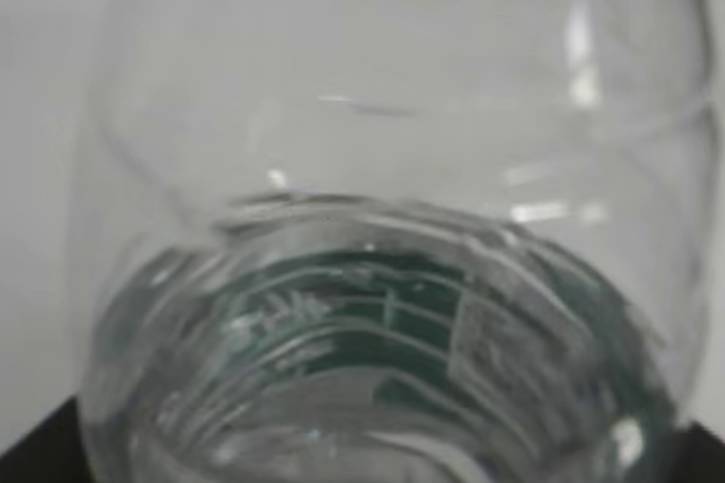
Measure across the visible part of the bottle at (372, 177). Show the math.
Actual size ≈ 24.2 cm
Edge pixels: (84, 177), (714, 177)
Size in pixels = 714 - 84 = 630 px
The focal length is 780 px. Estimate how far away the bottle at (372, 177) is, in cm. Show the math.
Depth = focal length · actual size / size in pixels = 780 · 24.2 / 630 = 30.0 cm
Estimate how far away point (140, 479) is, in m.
0.097
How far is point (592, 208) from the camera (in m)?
0.288
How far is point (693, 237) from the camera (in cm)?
27.8
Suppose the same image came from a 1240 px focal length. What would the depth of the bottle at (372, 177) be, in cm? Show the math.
Depth = focal length · actual size / size in pixels = 1240 · 24.2 / 630 = 47.6 cm
